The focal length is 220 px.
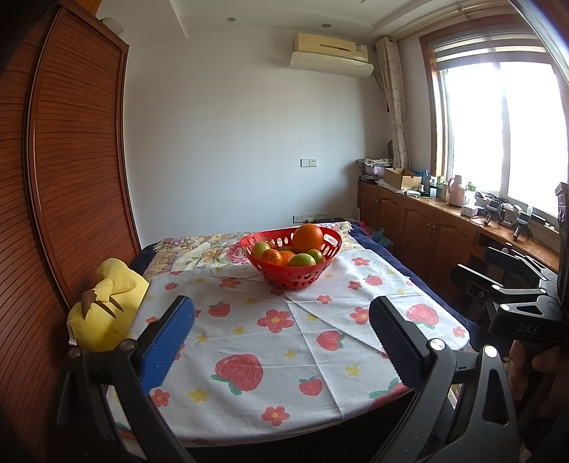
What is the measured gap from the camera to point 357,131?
2098mm

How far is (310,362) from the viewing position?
0.309m

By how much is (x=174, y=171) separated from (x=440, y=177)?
250.2 centimetres

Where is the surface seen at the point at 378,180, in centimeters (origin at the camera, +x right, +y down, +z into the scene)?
(95.9, -55.8, 199.4)

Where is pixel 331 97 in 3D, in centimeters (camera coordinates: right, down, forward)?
(51.3, -145.0, 191.0)

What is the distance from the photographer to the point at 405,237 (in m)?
1.648

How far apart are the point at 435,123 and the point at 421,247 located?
114.1 cm

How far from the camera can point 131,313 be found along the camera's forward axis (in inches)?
21.66

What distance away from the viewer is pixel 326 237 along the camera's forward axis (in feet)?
1.910

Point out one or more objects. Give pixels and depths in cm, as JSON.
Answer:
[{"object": "yellow plush toy", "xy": [106, 306], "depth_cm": 47.1}, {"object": "red fruit basket", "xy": [291, 263], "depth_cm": 46.2}, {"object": "flowered tablecloth", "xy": [284, 349], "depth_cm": 33.8}]

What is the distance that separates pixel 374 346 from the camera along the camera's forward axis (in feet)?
1.067

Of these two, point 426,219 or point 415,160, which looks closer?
point 426,219

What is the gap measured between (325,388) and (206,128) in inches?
84.23

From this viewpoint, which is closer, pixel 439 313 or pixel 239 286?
pixel 439 313

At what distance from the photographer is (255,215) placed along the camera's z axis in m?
2.245

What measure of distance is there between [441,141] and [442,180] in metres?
0.369

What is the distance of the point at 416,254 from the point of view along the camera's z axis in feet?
4.996

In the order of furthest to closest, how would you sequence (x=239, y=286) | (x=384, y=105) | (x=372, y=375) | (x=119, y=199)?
1. (x=384, y=105)
2. (x=119, y=199)
3. (x=239, y=286)
4. (x=372, y=375)
